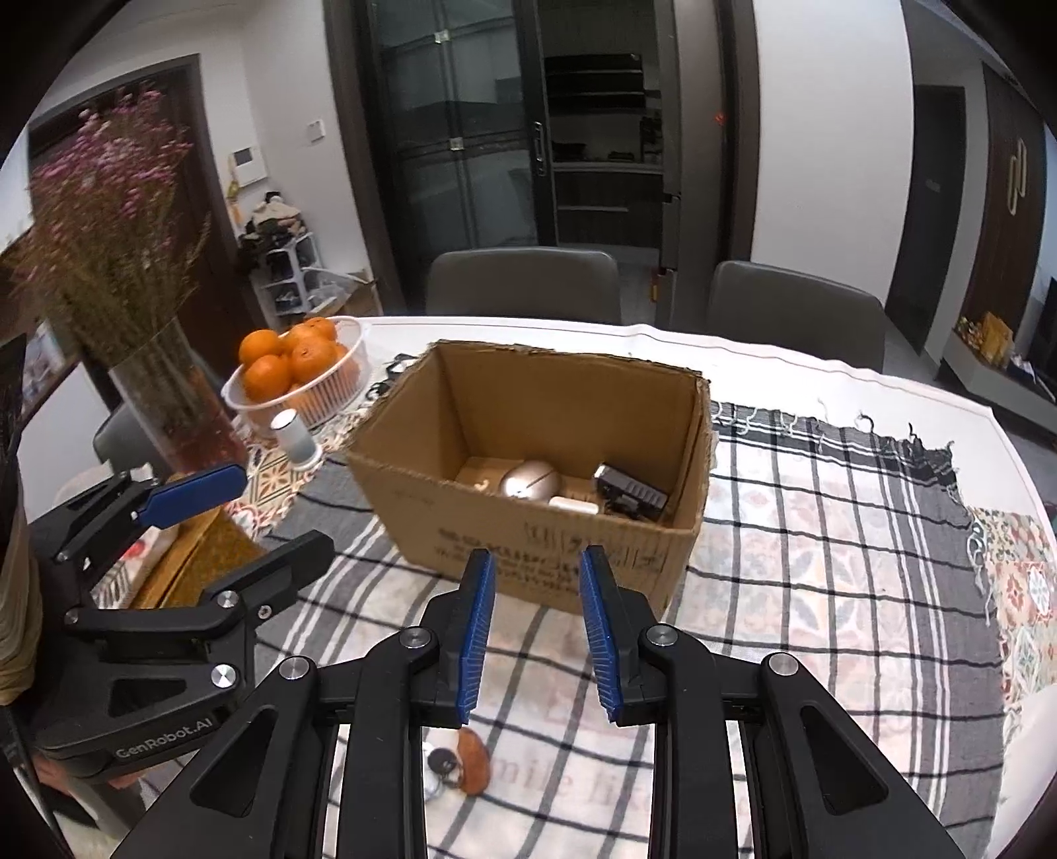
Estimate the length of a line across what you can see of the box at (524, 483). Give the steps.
True size ≈ 19.7 cm
Opposite edges: (514, 595), (538, 349)
Size in pixels = √((538 - 514)² + (595 - 349)²) = 247 px
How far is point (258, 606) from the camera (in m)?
0.09
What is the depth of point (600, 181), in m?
2.70
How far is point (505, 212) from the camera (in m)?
1.41
